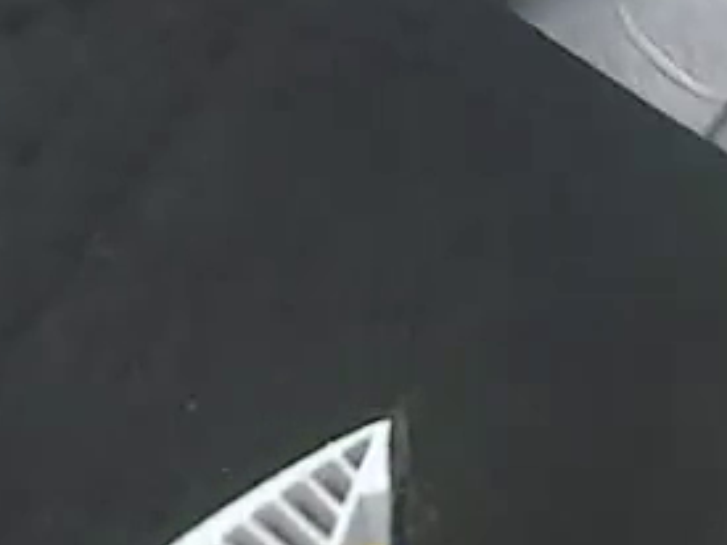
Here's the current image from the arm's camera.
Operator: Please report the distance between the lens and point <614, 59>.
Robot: 534 mm
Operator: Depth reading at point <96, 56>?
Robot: 343 mm
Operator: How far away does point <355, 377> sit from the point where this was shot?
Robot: 342 mm
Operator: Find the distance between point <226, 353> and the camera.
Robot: 332 mm
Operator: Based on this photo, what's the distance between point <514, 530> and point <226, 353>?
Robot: 95 mm
